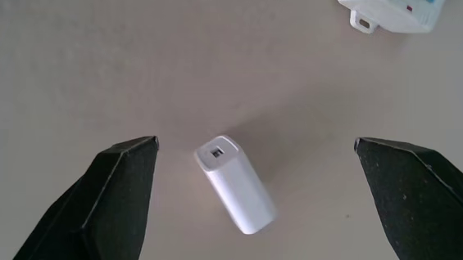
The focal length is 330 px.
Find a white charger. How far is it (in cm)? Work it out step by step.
Pixel: (229, 171)
Edge pixels: (210, 140), (263, 226)
Span in pixels = √((263 - 210)² + (226 - 140)²) = 101 px
Physical span ≈ 5.7 cm
Depth = focal length · physical span / span in pixels = 330 · 5.7 / 101 = 18.6 cm
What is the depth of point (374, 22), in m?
0.227
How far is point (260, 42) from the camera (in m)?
0.203
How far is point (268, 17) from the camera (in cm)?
20.2
